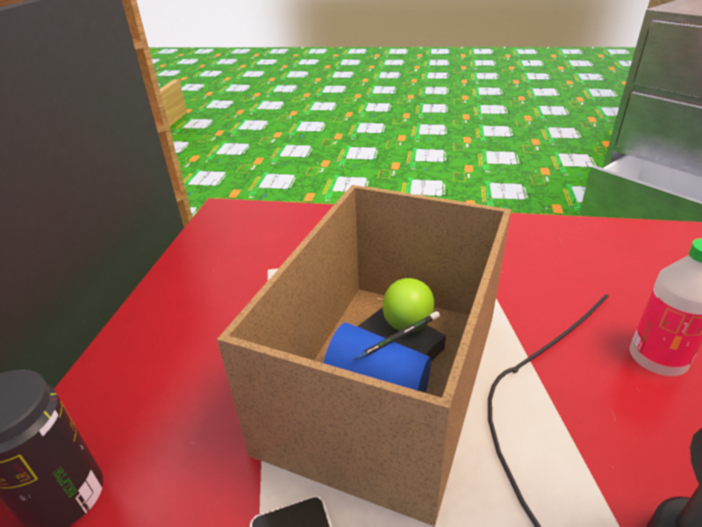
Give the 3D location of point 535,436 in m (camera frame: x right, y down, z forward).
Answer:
(0.196, 0.183, 0.533)

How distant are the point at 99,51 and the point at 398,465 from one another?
0.736 metres

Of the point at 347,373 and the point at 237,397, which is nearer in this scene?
the point at 347,373

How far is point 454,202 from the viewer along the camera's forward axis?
23.66 inches

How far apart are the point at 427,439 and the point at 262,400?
15.3cm

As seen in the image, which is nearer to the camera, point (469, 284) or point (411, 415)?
point (411, 415)

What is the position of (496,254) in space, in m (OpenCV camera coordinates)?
(0.148, -0.009, 0.512)

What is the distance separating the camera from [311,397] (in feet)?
1.381

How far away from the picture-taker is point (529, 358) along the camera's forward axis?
615 millimetres

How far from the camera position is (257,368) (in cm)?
42.8

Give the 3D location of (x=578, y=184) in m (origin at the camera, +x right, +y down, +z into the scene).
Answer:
(1.048, -0.361, 2.313)

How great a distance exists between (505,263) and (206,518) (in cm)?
54.5

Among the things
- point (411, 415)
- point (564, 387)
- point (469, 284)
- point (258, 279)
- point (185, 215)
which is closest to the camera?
point (411, 415)

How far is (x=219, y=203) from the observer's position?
0.977 meters

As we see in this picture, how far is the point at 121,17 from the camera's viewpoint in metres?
0.814

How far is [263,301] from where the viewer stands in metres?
0.476

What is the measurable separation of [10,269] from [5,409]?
0.962 feet

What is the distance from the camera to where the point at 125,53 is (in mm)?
831

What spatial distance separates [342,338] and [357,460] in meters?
0.129

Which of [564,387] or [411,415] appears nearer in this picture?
[411,415]

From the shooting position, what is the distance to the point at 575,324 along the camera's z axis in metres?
0.659

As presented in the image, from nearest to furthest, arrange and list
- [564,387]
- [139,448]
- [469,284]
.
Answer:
1. [139,448]
2. [564,387]
3. [469,284]

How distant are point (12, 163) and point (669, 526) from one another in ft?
2.606
